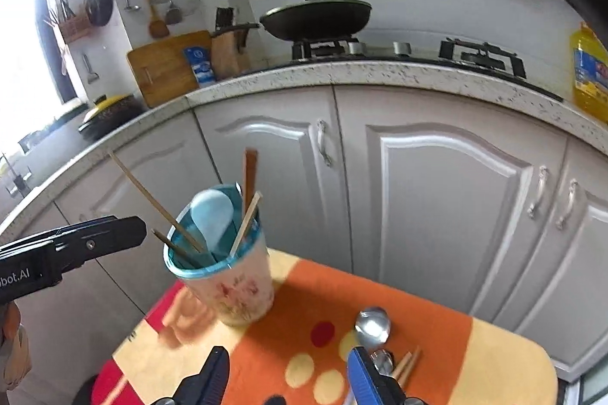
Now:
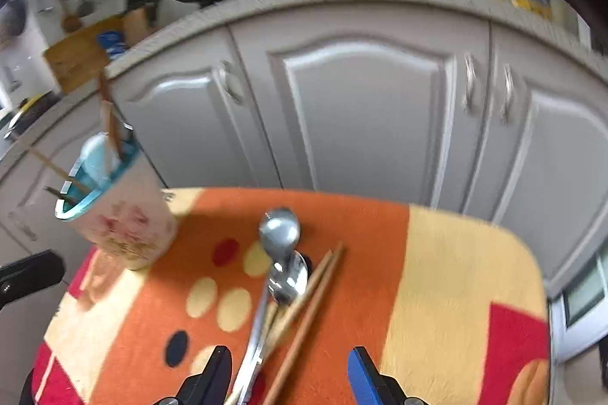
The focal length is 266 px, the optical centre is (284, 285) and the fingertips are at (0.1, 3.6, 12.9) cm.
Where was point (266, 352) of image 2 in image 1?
out of view
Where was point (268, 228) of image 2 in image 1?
[364, 323]
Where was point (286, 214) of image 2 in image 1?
[381, 314]
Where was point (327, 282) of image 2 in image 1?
[405, 379]
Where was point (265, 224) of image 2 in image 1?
[361, 318]
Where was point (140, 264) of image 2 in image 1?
[238, 322]
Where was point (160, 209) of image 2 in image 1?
[267, 281]
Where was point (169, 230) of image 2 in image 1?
[269, 298]
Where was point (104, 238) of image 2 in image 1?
[216, 300]
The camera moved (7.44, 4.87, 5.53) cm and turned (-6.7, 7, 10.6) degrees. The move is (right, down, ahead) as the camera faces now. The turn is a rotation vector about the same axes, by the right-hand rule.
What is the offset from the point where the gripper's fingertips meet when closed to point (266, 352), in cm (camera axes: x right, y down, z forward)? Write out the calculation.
Match in image 1: out of view, so can't triangulate
Depth by eye: about 19.8 cm
Right of the camera = (x - centre x) * depth / focal length = (266 - 284) * 19.8 / 266 = -1.3 cm
Down from the camera = (y - centre y) * depth / focal length = (352 - 285) * 19.8 / 266 = 5.0 cm
Offset = (right, down, depth) - fingertips = (-1.3, 5.0, 19.8) - (0.1, 3.6, 12.9) = (-1.4, 1.4, 6.9) cm
Between the fingers? no
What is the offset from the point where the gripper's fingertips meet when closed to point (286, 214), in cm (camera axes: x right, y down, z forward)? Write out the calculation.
Match in image 1: (381, 314)
Lens distortion: too large to triangulate
Depth by eye: about 24.6 cm
Right of the camera = (x - centre x) * depth / focal length = (286 - 284) * 24.6 / 266 = 0.2 cm
Down from the camera = (y - centre y) * depth / focal length = (214 - 285) * 24.6 / 266 = -6.6 cm
Offset = (right, down, depth) - fingertips = (0.2, -6.6, 24.6) - (0.1, 3.6, 12.9) = (0.1, -10.2, 11.7) cm
Between the fingers? no
